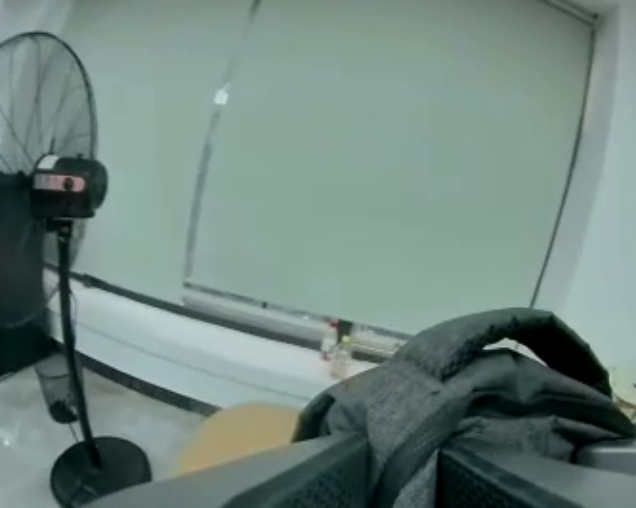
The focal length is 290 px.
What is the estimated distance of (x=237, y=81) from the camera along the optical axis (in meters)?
1.616

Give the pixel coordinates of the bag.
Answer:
(486,375)

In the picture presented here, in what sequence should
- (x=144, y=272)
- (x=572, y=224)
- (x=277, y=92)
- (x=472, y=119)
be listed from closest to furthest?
(x=572, y=224) → (x=472, y=119) → (x=277, y=92) → (x=144, y=272)

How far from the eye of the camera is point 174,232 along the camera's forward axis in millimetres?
1751

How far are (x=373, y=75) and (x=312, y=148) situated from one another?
0.513m

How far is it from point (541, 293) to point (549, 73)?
1311 mm

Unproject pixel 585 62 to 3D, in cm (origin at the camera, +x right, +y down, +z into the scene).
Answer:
(150.0, -128.8, 114.2)

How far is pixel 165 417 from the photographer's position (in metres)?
1.614

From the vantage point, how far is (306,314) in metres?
1.593

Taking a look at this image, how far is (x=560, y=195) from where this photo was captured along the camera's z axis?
123.0 centimetres

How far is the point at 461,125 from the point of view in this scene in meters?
1.357

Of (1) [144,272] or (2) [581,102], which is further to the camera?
(1) [144,272]

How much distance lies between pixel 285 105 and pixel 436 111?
801 millimetres

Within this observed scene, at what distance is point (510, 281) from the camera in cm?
132.4

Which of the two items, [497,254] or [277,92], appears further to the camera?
[277,92]

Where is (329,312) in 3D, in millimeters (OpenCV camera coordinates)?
(56, 315, 1560)

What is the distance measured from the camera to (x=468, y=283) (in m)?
1.380

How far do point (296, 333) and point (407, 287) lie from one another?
72.6 cm
